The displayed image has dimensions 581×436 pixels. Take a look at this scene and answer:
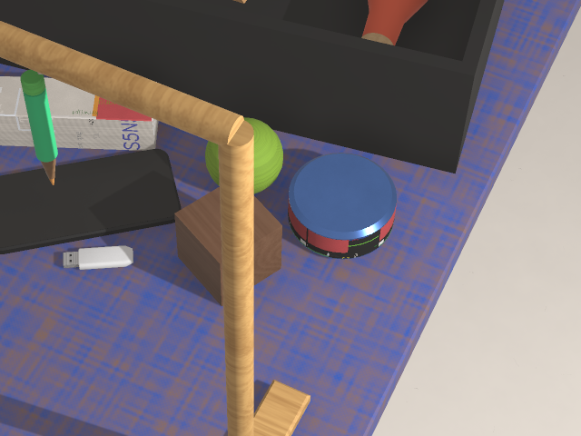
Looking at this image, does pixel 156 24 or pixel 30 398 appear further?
pixel 156 24

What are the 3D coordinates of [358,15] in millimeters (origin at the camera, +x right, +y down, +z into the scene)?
(61, -181, 1218)

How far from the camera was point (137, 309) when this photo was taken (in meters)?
1.035

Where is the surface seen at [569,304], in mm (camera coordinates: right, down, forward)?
(363, 113, 1767)

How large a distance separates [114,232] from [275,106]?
0.556 ft

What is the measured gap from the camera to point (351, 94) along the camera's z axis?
3.536ft

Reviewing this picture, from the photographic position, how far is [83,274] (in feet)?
3.453

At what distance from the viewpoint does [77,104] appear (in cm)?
110.2

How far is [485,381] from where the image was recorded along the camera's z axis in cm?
169.8

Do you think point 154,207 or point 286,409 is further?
point 154,207

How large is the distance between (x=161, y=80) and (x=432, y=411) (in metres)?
0.703

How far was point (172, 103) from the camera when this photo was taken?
63.9 centimetres

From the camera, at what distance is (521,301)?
176.9cm

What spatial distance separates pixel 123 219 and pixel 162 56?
0.140m

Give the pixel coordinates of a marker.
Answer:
[40,120]

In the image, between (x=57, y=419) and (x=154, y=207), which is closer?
(x=57, y=419)

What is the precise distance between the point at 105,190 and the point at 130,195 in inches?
0.81

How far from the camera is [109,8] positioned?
1081 mm
